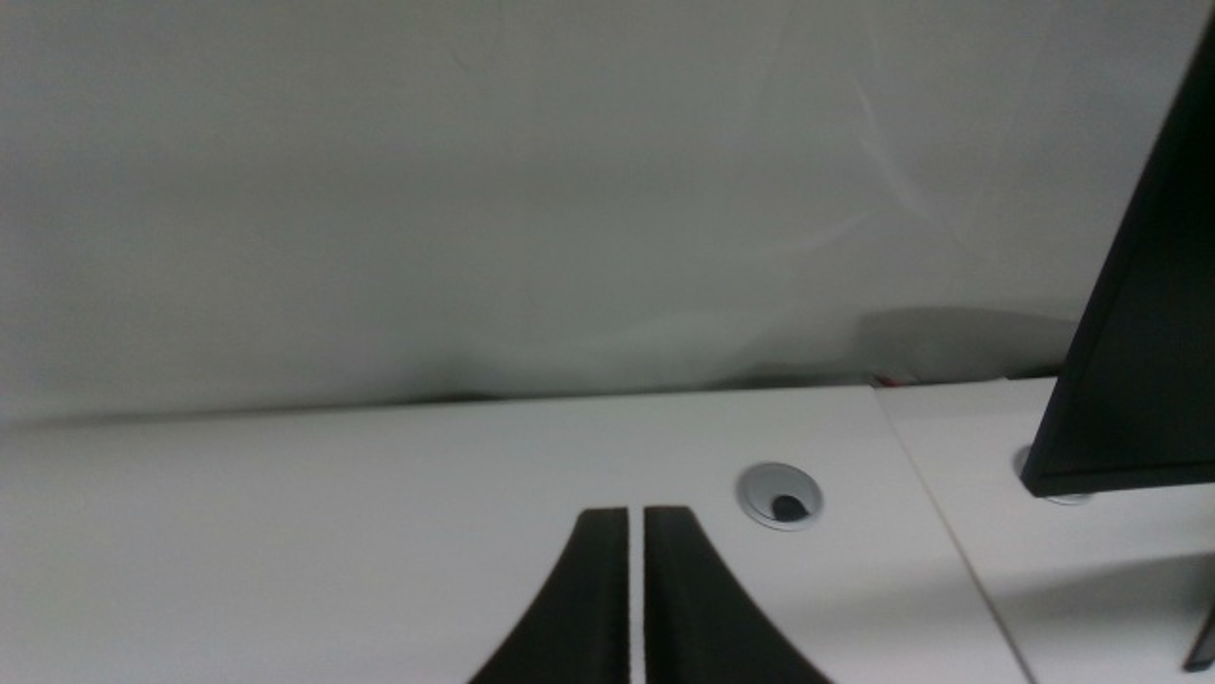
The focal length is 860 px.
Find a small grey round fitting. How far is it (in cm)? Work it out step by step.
Position in the image: (779, 491)
Edges: (740, 483), (821, 510)
Size in pixels = √((821 - 740)² + (510 - 483)²) = 85 px
Actual size ≈ 5.3 cm
Depth = focal length × actual size / size in pixels = 860 × 5.3 / 85 = 53.6 cm
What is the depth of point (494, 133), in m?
0.496
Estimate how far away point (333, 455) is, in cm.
55.0
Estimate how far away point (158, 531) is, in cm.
50.0
